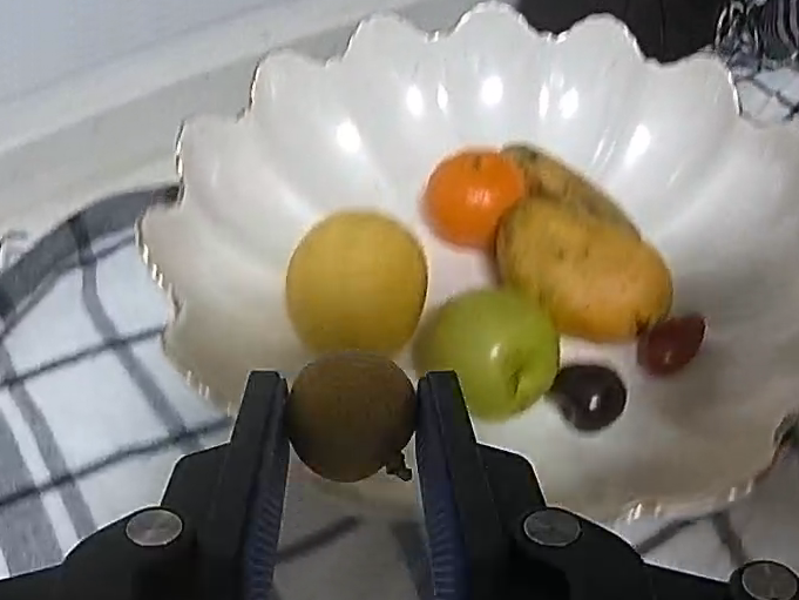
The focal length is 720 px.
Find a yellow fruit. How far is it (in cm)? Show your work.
Position in the image: (356, 278)
Opposite edges: (284, 282), (427, 284)
Apparent size = √((427 − 284)² + (284 − 282)²) = 143 px
Physical size ≈ 5.3 cm
Distance = focal length × physical size / apparent size = 720 × 5.3 / 143 = 26.7 cm
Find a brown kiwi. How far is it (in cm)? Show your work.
Position in the image: (352, 413)
Opposite edges: (351, 354), (351, 483)
Apparent size = 483 − 354 = 129 px
Physical size ≈ 2.2 cm
Distance = focal length × physical size / apparent size = 720 × 2.2 / 129 = 12.3 cm
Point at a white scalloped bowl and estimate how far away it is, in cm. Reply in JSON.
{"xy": [771, 162], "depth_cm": 29.0}
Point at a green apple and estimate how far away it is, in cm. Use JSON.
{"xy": [487, 352], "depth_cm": 24.0}
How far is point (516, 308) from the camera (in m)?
0.25
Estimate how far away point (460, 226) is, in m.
0.31
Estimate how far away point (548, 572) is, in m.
0.07
